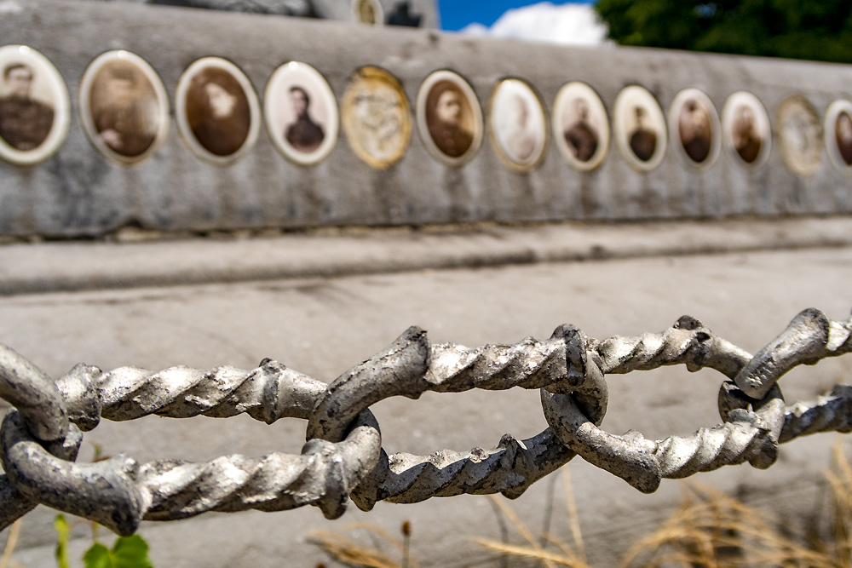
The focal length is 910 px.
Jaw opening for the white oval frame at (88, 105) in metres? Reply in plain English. To grasp the white oval frame at (88, 105), the gripper must open about 0.067m.
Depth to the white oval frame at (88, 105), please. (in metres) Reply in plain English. The z-distance from the camera to the white oval frame at (88, 105) is 0.680m.
